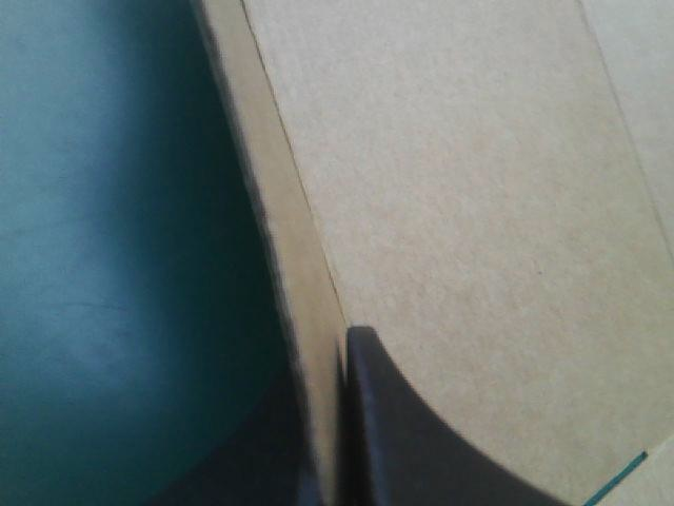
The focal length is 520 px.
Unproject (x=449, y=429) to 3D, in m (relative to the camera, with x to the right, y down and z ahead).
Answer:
(0.017, 0.030, 0.076)

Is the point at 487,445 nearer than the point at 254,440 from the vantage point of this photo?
No

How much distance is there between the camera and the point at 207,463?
0.069 metres

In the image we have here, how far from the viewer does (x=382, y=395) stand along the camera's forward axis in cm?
8.6

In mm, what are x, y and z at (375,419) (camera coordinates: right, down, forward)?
(6, 29, 79)

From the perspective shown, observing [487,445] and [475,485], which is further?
[487,445]

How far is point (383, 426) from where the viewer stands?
3.03 inches

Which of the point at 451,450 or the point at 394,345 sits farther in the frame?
the point at 394,345

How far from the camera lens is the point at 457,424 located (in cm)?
16.2

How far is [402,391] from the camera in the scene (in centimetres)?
8.7

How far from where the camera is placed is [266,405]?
8.4 centimetres

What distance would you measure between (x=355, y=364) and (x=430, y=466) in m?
0.032

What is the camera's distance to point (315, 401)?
85mm

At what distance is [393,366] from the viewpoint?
0.096 m

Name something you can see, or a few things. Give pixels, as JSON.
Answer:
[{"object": "box", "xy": [474, 210]}]

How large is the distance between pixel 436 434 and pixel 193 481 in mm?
33
